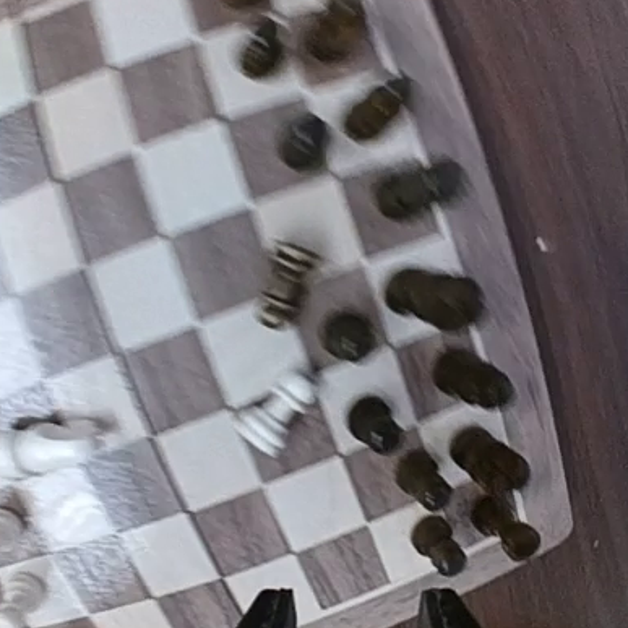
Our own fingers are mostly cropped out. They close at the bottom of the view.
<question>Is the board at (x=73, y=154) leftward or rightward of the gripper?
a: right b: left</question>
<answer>b</answer>
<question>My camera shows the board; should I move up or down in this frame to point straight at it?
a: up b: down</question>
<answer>a</answer>
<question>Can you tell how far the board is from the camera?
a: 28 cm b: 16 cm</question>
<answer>b</answer>
